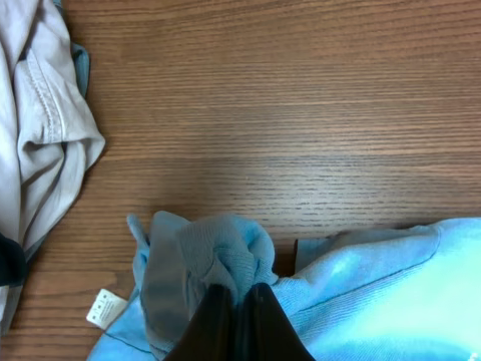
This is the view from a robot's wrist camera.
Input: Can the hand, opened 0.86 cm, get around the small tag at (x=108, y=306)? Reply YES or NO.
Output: NO.
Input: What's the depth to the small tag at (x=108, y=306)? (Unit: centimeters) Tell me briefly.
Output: The small tag at (x=108, y=306) appears at a camera distance of 25 cm.
